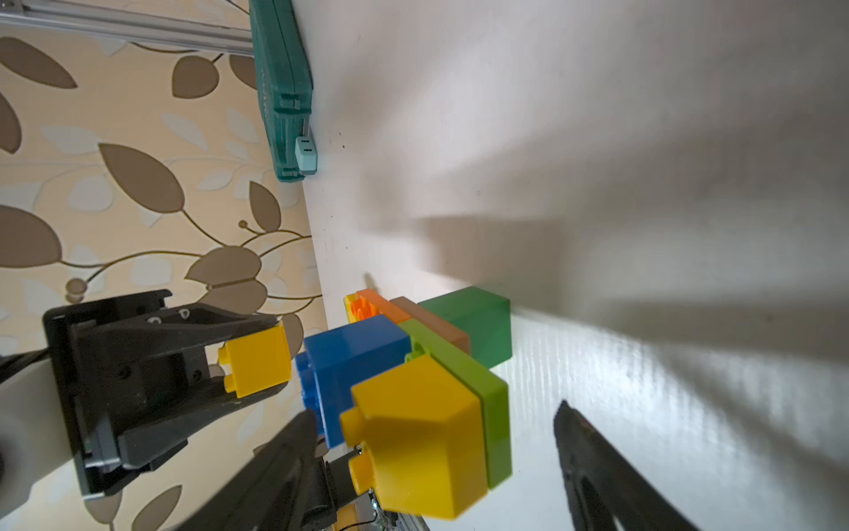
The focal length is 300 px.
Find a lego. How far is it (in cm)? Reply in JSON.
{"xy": [414, 421], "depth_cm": 7.6}
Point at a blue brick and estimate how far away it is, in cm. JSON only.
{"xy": [361, 349], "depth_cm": 11.2}
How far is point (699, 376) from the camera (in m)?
0.09
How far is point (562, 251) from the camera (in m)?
0.12
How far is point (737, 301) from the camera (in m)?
0.08
